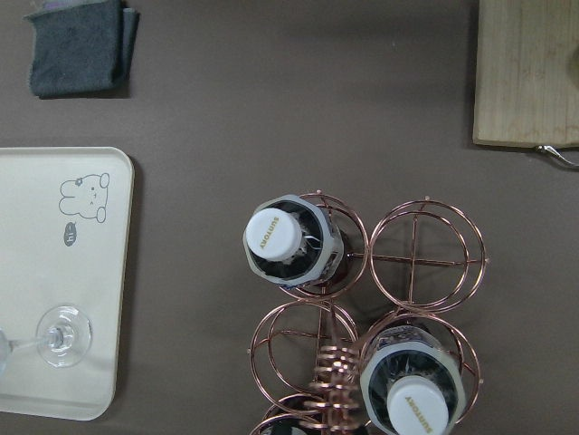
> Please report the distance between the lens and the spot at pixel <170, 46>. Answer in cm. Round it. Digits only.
51
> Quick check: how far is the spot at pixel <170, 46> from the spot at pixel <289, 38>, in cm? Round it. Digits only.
15
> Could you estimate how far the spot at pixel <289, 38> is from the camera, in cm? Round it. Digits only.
49
